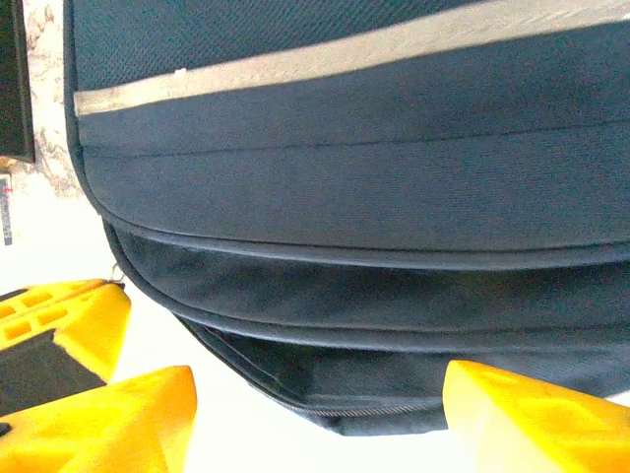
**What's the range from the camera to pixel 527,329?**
Around 115 millimeters.

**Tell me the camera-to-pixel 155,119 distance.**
Around 143 millimeters.

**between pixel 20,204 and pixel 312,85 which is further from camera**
Pixel 20,204.

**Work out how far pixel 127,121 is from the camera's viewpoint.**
Around 149 millimeters.

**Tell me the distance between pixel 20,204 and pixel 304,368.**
Around 442 millimeters.

